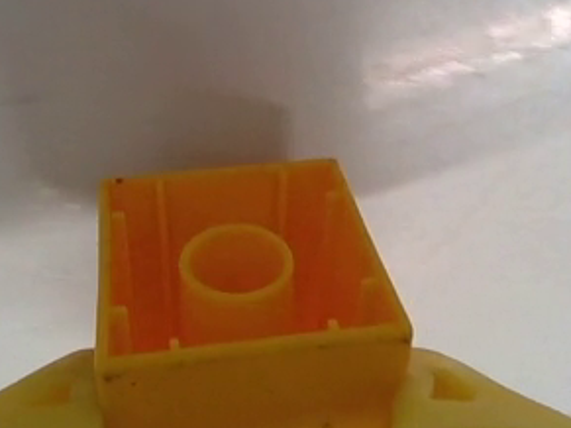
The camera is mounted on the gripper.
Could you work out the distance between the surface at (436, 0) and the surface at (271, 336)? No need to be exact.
5 cm
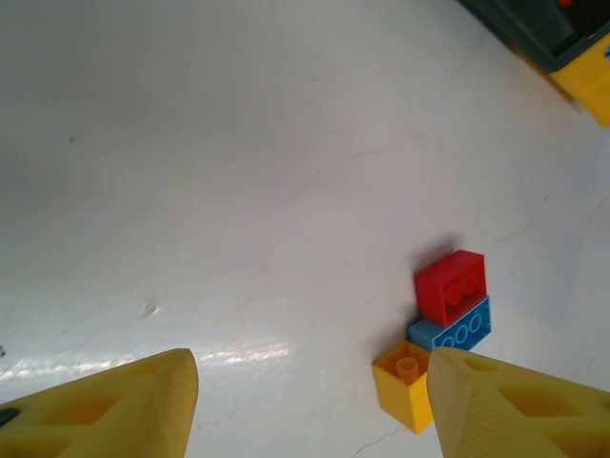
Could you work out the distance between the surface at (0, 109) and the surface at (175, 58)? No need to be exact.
6 cm
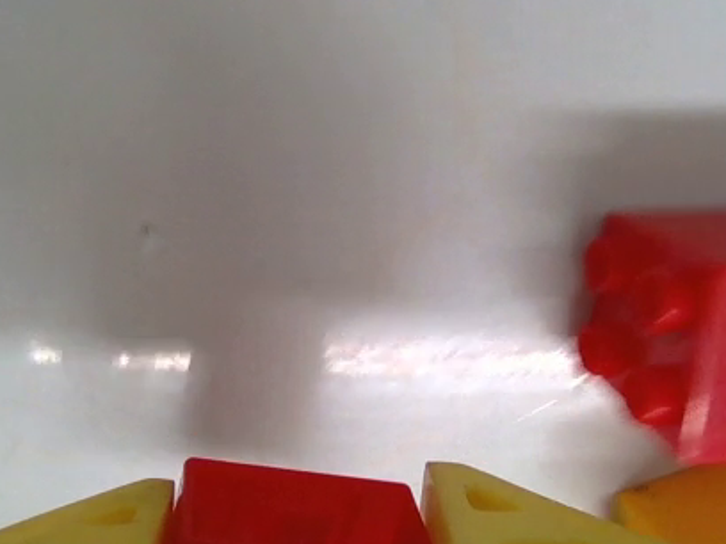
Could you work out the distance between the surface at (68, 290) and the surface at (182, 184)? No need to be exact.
3 cm
